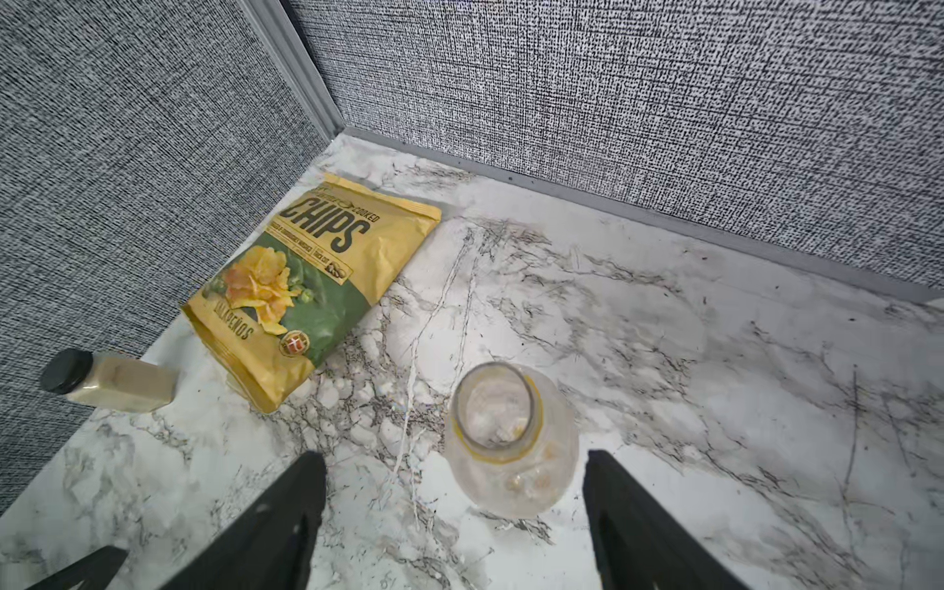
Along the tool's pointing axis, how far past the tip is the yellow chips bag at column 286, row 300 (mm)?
243 millimeters
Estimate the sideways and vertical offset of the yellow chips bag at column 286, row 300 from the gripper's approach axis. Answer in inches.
Left by 7.3 inches / down by 3.2 inches
